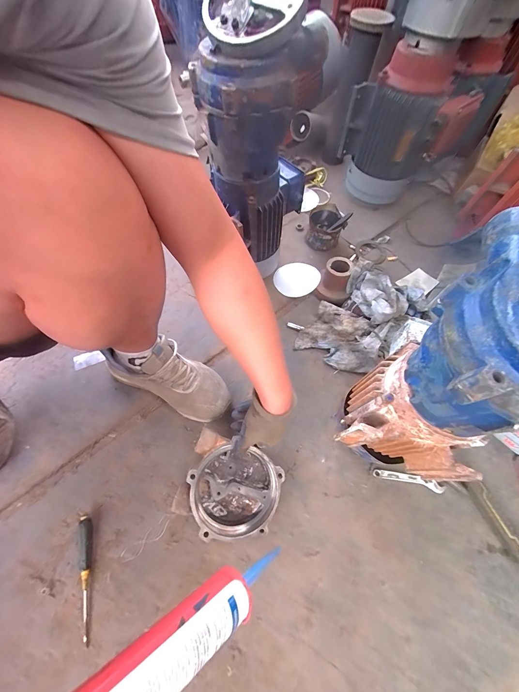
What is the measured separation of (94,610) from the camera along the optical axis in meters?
0.469

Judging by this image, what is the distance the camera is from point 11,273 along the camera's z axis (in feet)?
0.599

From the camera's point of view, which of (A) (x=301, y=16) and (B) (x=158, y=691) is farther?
(A) (x=301, y=16)

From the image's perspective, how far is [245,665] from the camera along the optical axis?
44.9cm

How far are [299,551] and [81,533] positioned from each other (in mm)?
411

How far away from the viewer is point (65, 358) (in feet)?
2.215

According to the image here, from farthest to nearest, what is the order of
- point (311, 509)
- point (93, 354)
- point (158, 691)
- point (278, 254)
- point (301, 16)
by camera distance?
point (278, 254) > point (93, 354) > point (311, 509) > point (301, 16) > point (158, 691)

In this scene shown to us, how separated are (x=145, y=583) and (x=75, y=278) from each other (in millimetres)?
559

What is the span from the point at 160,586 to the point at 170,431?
0.266 metres

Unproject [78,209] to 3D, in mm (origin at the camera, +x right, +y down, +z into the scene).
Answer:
(-113, -85, 170)

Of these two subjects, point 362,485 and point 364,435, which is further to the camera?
point 362,485

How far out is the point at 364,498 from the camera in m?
0.562

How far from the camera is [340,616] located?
48.0cm

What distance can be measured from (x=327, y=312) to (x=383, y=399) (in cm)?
34.3

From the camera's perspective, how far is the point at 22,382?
643 mm

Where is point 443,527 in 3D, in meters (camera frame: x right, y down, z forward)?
(0.372, 0.366, 0.549)

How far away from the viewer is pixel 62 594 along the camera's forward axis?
0.478 meters

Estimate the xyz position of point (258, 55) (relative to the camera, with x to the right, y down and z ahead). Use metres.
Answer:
(-0.001, -0.415, 0.388)

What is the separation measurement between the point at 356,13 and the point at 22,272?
1.108 meters

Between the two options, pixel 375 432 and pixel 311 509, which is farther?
pixel 311 509

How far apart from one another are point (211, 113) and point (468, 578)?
37.58 inches

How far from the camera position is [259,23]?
0.390 m

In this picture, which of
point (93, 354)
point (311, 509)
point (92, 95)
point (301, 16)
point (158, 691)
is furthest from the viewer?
point (93, 354)
